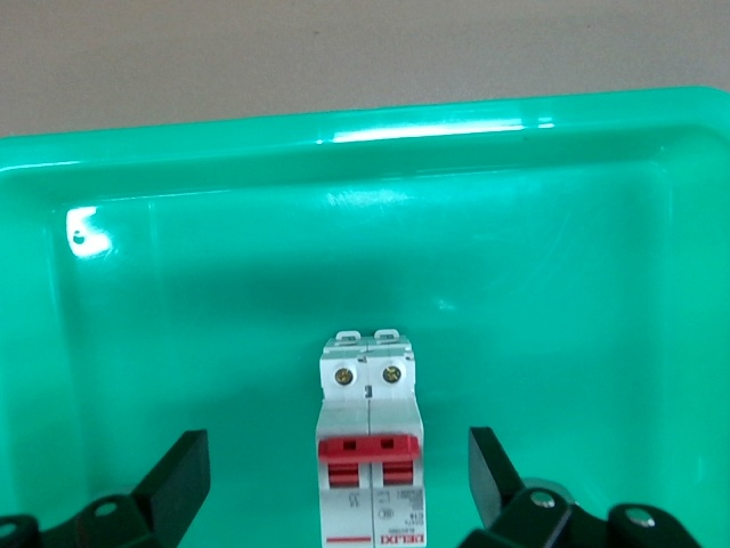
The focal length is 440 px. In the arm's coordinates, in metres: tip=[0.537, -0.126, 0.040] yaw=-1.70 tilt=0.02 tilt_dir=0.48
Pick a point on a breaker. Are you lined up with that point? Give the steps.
Breaker: at (370, 446)
Going straight down, the gripper lands at: (338, 436)
Offset right in the image ≈ 0.011 m
Offset up in the image ≈ 0.006 m (as if seen from straight overhead; perspective puts the point's pixel below the landing spot)
Image right, in the arm's axes = (cos(yaw), sin(yaw)) = (cos(-1.70), sin(-1.70)) = (-0.129, -0.992)
Image up, in the arm's axes = (-sin(yaw), cos(yaw)) = (0.992, -0.129)
Move = offset right * image right + offset up * image up = 0.011 * (-0.129, -0.992) + 0.006 * (0.992, -0.129) = (0.005, -0.012) m
New position = tip + move = (0.537, -0.126) + (0.005, -0.012) = (0.542, -0.138) m
Distance to move = sqrt(0.005^2 + (-0.012)^2) = 0.013 m
Lined up (within 0.02 m)? 0.013 < 0.02, so yes
